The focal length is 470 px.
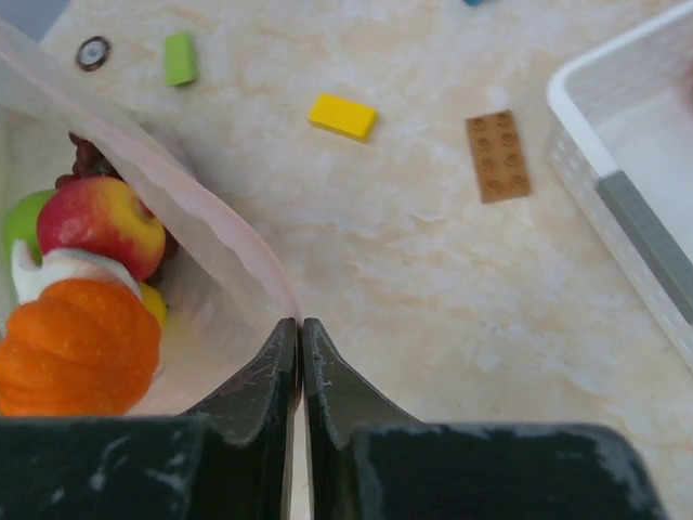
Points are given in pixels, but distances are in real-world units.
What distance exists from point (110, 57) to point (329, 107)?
0.250 m

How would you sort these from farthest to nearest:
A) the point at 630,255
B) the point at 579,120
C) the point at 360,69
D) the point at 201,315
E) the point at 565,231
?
the point at 360,69 → the point at 201,315 → the point at 565,231 → the point at 630,255 → the point at 579,120

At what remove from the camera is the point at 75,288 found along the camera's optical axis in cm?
21.2

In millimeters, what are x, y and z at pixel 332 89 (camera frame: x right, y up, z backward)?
(-12, 140, -386)

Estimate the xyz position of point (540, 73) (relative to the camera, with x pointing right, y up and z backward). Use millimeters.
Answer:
(142, 137, -353)

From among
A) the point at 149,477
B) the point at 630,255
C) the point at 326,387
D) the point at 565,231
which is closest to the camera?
the point at 149,477

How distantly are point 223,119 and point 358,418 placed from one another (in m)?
0.375

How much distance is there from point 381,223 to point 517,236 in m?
0.093

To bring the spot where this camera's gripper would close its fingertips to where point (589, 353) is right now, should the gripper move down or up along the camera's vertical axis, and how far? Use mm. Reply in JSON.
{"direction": "down", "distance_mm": 37}

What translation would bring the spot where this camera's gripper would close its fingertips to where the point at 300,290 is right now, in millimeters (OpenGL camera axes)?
(-20, -2, -200)

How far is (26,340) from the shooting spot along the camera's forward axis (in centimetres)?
19.3

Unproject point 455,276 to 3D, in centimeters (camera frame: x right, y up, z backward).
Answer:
(7.4, -1.2, -32.8)

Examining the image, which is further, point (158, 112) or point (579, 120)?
point (158, 112)

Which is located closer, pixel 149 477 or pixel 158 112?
pixel 149 477

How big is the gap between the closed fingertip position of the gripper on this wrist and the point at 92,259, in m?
0.147

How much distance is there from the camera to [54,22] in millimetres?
482

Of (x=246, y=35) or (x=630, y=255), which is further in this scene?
(x=246, y=35)

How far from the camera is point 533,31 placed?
362mm

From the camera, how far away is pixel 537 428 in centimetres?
3.5

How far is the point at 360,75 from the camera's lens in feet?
1.260

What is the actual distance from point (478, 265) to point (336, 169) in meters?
0.130

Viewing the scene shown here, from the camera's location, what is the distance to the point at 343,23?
40.1 cm

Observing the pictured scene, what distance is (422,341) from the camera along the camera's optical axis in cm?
32.1

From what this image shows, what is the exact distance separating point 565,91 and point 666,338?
6.29 inches

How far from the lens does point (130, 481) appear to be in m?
0.030

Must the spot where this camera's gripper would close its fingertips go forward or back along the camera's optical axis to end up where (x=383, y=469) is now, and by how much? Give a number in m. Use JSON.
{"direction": "back", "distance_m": 0.116}
